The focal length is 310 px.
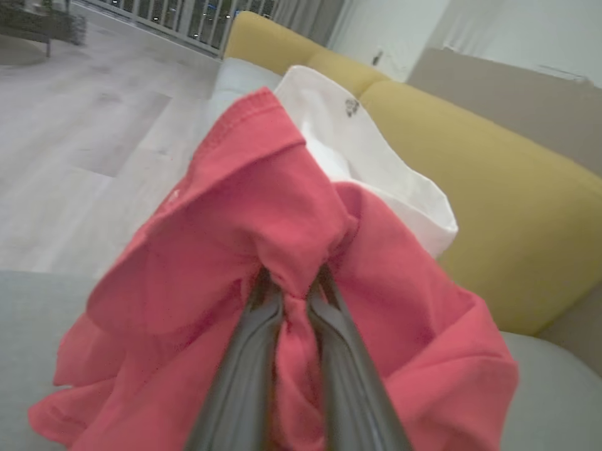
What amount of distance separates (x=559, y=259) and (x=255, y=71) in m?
1.916

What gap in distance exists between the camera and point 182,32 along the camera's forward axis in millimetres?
3081

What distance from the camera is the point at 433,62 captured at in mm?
1531

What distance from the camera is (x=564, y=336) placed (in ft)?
2.461

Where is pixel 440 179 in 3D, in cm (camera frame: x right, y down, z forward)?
(37.8, -12.6, 84.7)

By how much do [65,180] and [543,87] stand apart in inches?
61.69

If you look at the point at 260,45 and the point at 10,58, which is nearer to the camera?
the point at 10,58

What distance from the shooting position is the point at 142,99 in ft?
5.748

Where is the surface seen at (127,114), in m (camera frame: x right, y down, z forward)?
(-0.878, -0.563, 1.501)

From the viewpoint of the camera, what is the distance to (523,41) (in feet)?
4.563

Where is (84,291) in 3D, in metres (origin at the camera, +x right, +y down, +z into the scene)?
(-0.209, 0.064, 0.288)

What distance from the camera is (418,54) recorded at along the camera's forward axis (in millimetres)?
1650

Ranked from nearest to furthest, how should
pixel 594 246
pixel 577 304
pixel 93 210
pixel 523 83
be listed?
pixel 594 246 < pixel 577 304 < pixel 93 210 < pixel 523 83

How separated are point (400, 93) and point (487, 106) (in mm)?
329

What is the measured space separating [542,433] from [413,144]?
81.0cm

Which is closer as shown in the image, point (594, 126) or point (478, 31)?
point (594, 126)

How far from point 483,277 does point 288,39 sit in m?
2.309

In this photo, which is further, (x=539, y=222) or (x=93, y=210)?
(x=93, y=210)

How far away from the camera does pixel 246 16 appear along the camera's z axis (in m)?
2.276

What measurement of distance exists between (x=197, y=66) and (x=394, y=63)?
2.069 meters

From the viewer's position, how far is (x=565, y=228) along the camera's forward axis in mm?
586

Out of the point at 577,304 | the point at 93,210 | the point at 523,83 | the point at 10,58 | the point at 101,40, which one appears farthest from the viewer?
the point at 101,40

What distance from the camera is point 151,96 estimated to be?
6.029 ft
